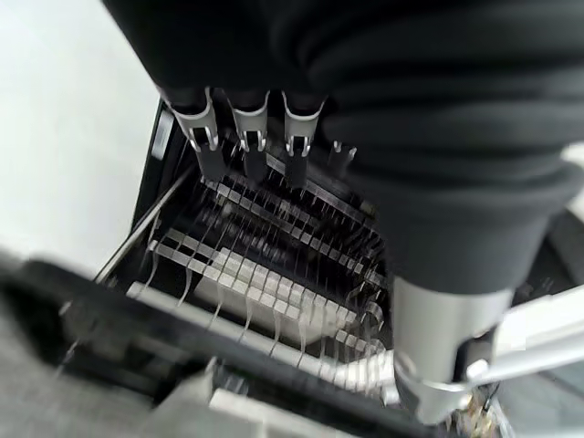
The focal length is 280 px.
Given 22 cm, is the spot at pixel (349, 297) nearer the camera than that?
No

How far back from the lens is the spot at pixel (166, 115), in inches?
The depth is 12.9 in.

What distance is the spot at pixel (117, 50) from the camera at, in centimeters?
It's about 28.6 cm away.

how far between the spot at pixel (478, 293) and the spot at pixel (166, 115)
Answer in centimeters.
They're about 35.3 cm apart.

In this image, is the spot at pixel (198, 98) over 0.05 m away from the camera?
Yes

